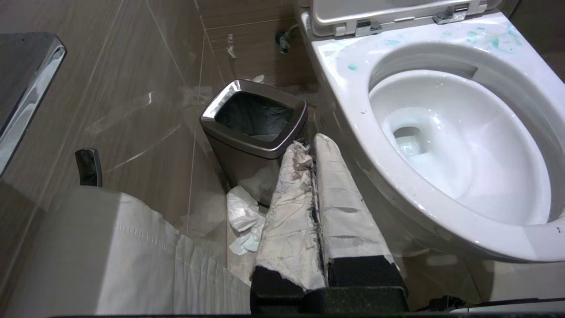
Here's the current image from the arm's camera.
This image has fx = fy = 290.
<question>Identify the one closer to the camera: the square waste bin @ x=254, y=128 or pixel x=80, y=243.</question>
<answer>The nearer one is pixel x=80, y=243.</answer>
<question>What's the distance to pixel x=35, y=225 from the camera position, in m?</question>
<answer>The depth is 0.250 meters.</answer>
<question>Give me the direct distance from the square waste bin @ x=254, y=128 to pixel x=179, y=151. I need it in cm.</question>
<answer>Just about 28.0 centimeters.</answer>
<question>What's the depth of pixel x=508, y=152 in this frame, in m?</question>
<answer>Maybe 0.552 meters.</answer>
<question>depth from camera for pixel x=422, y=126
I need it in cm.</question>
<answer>71.3 centimeters from the camera.</answer>
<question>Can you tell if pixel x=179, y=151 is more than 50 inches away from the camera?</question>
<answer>No</answer>
